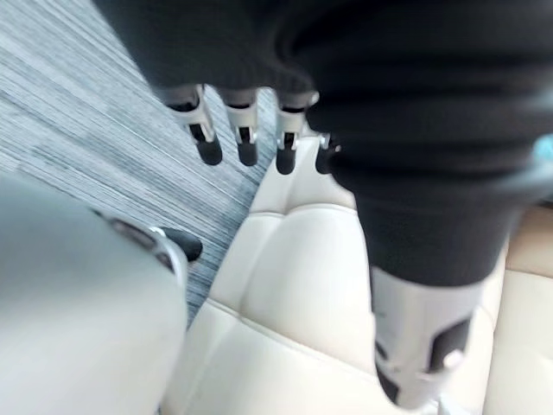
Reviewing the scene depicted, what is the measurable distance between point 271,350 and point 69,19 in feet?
2.08

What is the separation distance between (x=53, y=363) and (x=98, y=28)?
1.933ft

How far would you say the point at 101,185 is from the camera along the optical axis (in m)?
0.47

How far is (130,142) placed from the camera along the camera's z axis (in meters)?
0.50

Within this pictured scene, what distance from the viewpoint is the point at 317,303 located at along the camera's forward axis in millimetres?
299

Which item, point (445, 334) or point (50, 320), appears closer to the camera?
point (445, 334)

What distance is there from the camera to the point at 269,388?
0.899 feet

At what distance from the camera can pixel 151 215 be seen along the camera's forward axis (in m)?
0.51

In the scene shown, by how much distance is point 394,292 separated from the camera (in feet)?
0.23

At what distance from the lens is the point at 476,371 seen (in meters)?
0.44

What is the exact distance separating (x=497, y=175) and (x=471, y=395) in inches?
21.61

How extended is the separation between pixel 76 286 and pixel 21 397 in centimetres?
4.9

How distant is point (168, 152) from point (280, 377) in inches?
17.98

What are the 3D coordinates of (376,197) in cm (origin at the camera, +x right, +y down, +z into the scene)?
(2.2, -0.4, 6.0)

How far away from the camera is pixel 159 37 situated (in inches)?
2.67

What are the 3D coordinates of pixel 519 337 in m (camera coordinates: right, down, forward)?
(0.513, 0.265, 0.559)

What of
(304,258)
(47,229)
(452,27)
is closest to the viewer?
(452,27)

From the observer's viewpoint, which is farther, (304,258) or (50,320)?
(304,258)

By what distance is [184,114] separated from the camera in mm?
129

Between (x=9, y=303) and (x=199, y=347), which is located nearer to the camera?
(x=9, y=303)

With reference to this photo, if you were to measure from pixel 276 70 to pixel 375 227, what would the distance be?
51mm

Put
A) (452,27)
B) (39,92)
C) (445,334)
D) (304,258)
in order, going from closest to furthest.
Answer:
1. (452,27)
2. (445,334)
3. (304,258)
4. (39,92)

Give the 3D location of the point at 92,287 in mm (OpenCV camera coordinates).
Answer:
(-100, 38, 137)
